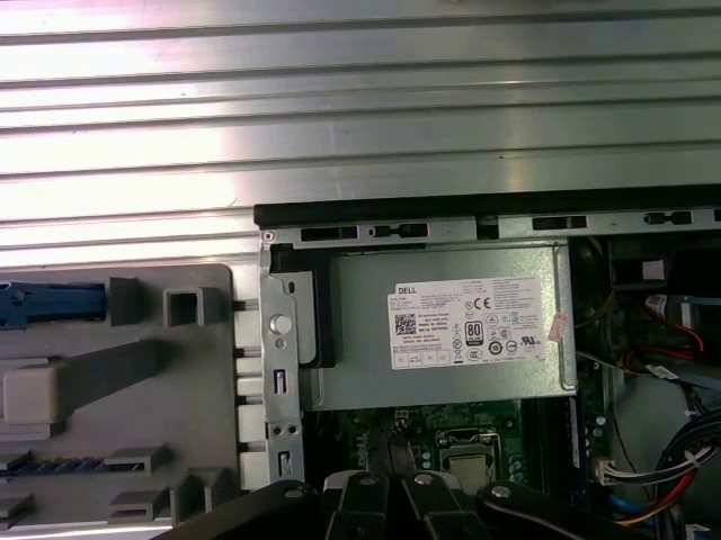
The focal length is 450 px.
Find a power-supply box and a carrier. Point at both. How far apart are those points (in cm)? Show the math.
Power-supply box: pixel (445, 326), depth ≈ 22.1 cm
Carrier: pixel (51, 302), depth ≈ 27.3 cm
Gap across the image ≈ 23.4 cm
Depth gap = 27.3 − 22.1 = 5.2 cm
Straight-line distance = √(gap across the image² + depth gap²) = √(23.4² + 5.2²) = 24.0 cm
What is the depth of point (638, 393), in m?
0.37
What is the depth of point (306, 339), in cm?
20.8
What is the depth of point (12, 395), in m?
0.23
